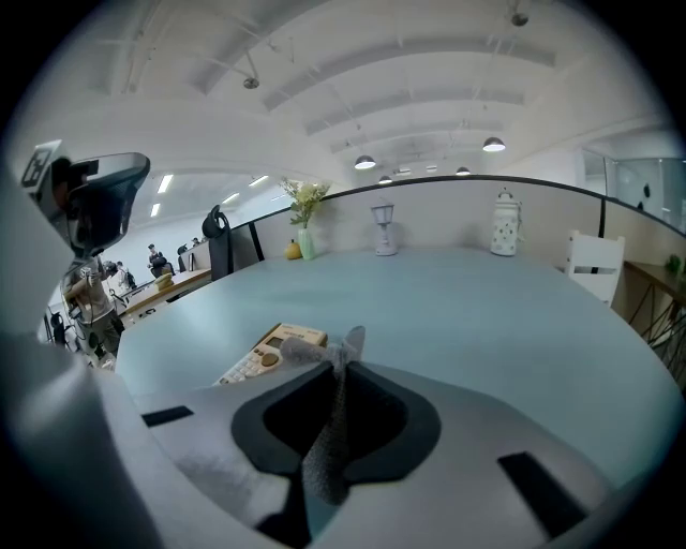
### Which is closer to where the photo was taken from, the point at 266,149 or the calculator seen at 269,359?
calculator seen at 269,359

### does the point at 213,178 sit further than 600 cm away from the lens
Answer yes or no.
No.

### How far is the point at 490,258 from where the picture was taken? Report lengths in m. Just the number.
0.362

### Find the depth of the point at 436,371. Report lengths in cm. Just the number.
13.1

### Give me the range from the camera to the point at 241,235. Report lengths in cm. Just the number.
93.7

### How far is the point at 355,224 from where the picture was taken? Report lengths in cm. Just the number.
64.4

